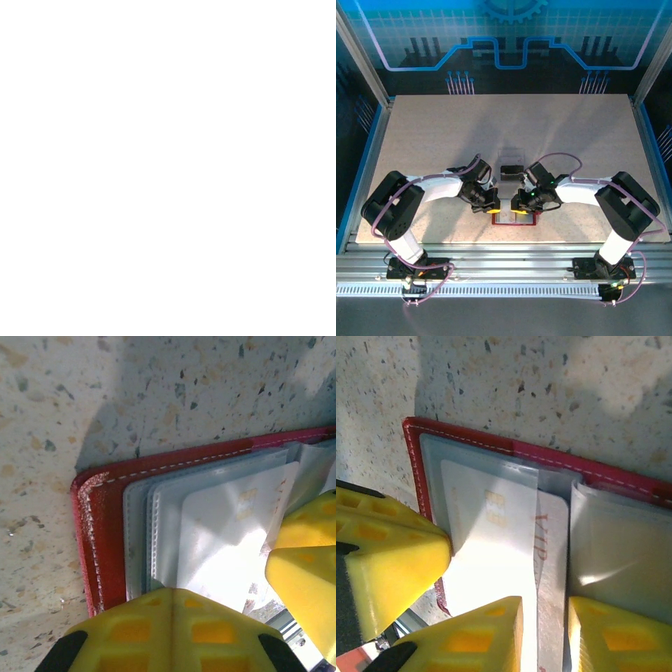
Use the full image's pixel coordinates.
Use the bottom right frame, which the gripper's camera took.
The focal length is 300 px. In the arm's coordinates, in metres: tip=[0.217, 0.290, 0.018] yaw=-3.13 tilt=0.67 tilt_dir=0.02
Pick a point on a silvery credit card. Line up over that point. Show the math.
Silvery credit card: pixel (551, 544)
Spot straight below the gripper: (552, 605)
Gap right in the image ≈ -0.001 m
Gap up in the image ≈ 0.024 m
Image right, in the arm's axes = (cos(yaw), sin(yaw)) = (cos(-3.13), sin(-3.13)) = (-1.000, -0.012)
Image up, in the arm's axes = (-sin(yaw), cos(yaw)) = (0.012, -1.000)
Move = gap right × image right + gap up × image up = -0.001 × (-1.000, -0.012) + 0.024 × (0.012, -1.000) = (0.001, -0.024) m
New position = tip + move = (0.217, 0.290) + (0.001, -0.024) = (0.218, 0.266) m
Length of the move = √(0.001² + (-0.024)²) = 0.024 m
Lined up before the move (within 0.02 m)? 0.024 ≥ 0.02, so no
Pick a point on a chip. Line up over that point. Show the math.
Chip: pixel (491, 517)
Spot straight below the gripper: (552, 605)
Gap right in the image ≈ -0.026 m
Gap up in the image ≈ 0.024 m
Image right, in the arm's axes = (cos(yaw), sin(yaw)) = (cos(-3.13), sin(-3.13)) = (-1.000, -0.012)
Image up, in the arm's axes = (-sin(yaw), cos(yaw)) = (0.012, -1.000)
Move = gap right × image right + gap up × image up = -0.026 × (-1.000, -0.012) + 0.024 × (0.012, -1.000) = (0.026, -0.024) m
New position = tip + move = (0.217, 0.290) + (0.026, -0.024) = (0.243, 0.266) m
Length of the move = √(0.026² + (-0.024)²) = 0.035 m
Lined up before the move (within 0.02 m)? 0.035 ≥ 0.02, so no
